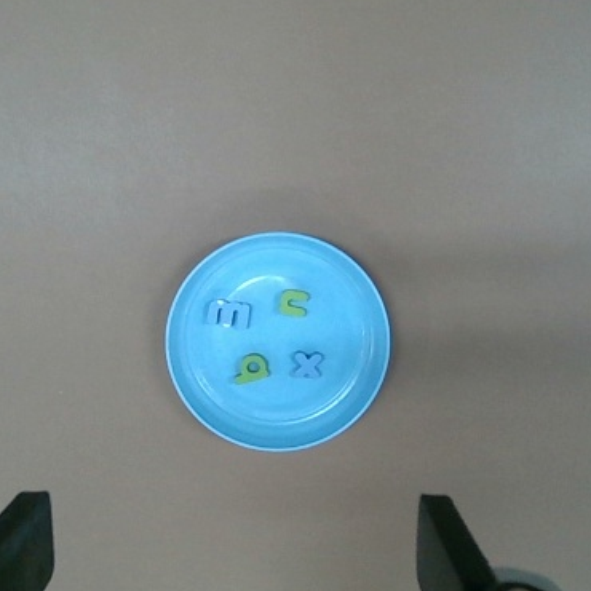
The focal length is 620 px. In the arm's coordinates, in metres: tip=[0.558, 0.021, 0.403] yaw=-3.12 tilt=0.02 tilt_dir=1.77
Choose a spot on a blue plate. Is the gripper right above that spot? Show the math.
Blue plate: pixel (277, 329)
Going straight down, the gripper lands at: (260, 315)
Gap right in the picture ≈ 0.015 m
Gap up in the picture ≈ -0.014 m
Picture right, in the arm's axes = (cos(yaw), sin(yaw)) = (cos(-3.12), sin(-3.12)) = (-1.000, -0.022)
Picture up, in the arm's axes = (-sin(yaw), cos(yaw)) = (0.022, -1.000)
Move = gap right × picture right + gap up × picture up = 0.015 × (-1.000, -0.022) + (-0.014) × (0.022, -1.000) = (-0.015, 0.014) m
Target = tip + move = (0.558, 0.021) + (-0.015, 0.014) = (0.543, 0.035) m
Length of the move = √((-0.015)² + 0.014²) = 0.021 m
Lined up (within 0.02 m)? 0.021 ≥ 0.02, so no
